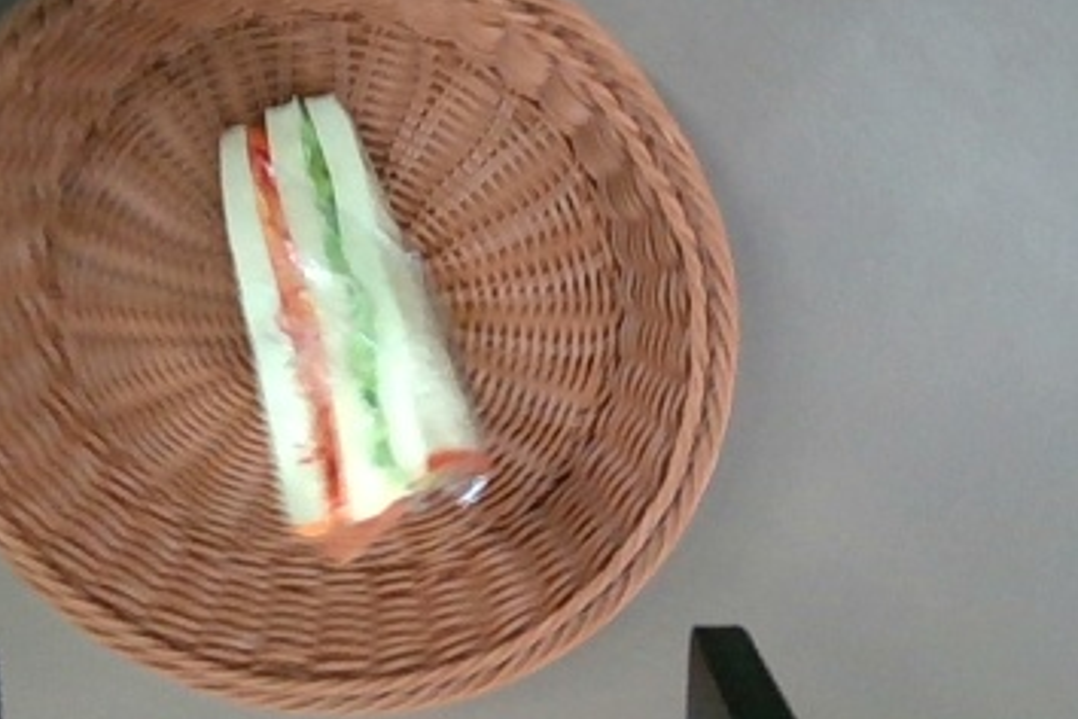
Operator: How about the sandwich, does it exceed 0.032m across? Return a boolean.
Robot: true
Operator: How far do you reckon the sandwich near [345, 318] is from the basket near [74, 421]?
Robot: 0.155m
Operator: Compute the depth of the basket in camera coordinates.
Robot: 0.457m
